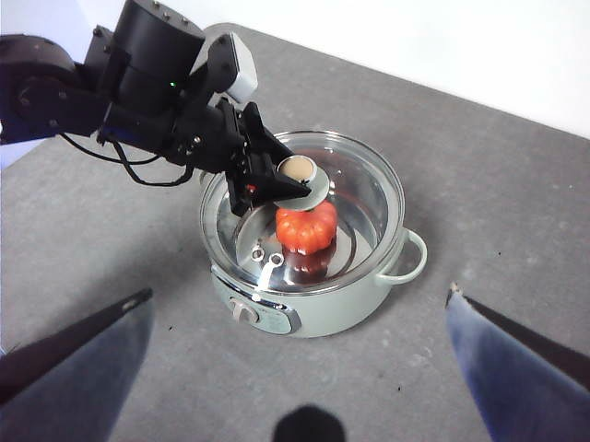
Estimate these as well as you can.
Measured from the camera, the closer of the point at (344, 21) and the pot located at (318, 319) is the pot located at (318, 319).
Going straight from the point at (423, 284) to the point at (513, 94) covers 39.7 cm.
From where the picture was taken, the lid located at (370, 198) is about 53.2 cm away.
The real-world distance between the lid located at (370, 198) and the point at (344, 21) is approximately 46.4 cm.
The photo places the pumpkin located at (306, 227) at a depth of 50.2 cm.
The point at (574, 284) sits 54.6 cm from the camera.
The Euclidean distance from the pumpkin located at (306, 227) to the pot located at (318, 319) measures 10.9 cm.
